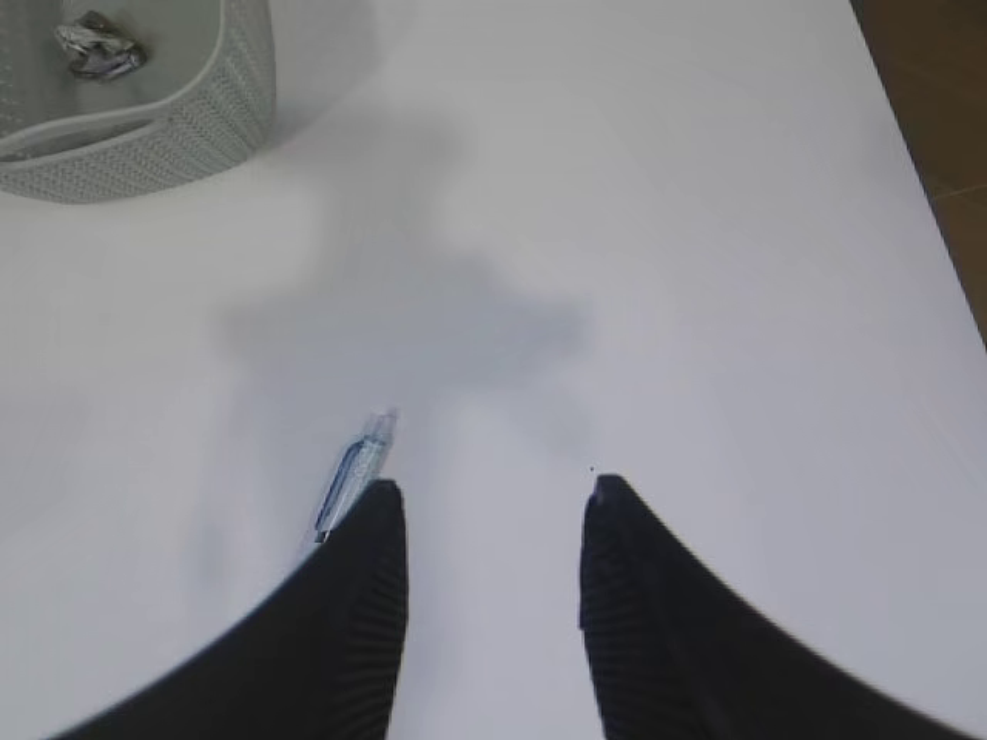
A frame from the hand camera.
To slip past the basket seen at (162,127) without contact, should the gripper travel along the right or left part of the frame?
right
Which half of a non-mirrored copy of this photo contains the part of the basket seen at (162,127), left or right?
left
